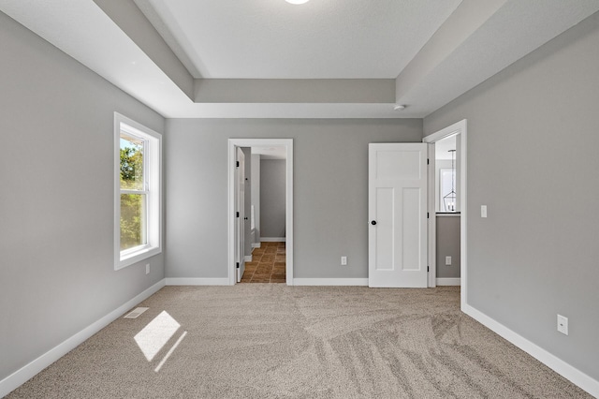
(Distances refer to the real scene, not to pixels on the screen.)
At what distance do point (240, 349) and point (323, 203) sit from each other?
2.36 metres

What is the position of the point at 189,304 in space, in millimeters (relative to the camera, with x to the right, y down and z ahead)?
(-1269, 1215, 3584)

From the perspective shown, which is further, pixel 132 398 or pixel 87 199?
pixel 87 199

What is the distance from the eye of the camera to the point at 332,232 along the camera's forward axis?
4.40 m

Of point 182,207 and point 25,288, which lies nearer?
point 25,288

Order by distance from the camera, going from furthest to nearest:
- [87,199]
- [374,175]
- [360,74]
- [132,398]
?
[374,175] → [360,74] → [87,199] → [132,398]

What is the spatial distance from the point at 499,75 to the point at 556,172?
1085 millimetres

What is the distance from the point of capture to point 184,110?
394 centimetres

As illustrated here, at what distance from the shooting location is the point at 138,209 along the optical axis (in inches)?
154

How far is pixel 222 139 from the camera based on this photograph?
436cm

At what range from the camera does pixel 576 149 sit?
2072 mm

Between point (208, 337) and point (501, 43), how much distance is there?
3.31 m

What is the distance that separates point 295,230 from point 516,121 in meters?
2.81

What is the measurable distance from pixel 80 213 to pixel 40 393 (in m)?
1.32

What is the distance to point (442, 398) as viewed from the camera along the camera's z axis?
6.18 ft

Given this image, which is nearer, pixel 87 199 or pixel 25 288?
pixel 25 288

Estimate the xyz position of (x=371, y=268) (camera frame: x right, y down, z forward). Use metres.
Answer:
(0.99, 0.95, 4.27)

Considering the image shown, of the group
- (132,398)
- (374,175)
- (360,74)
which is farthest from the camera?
(374,175)

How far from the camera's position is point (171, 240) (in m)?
4.39

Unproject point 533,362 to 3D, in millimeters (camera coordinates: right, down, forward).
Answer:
(1753, 1221, 2322)

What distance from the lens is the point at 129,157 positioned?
3.69 metres

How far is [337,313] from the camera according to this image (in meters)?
3.31

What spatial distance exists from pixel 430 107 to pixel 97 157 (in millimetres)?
3709
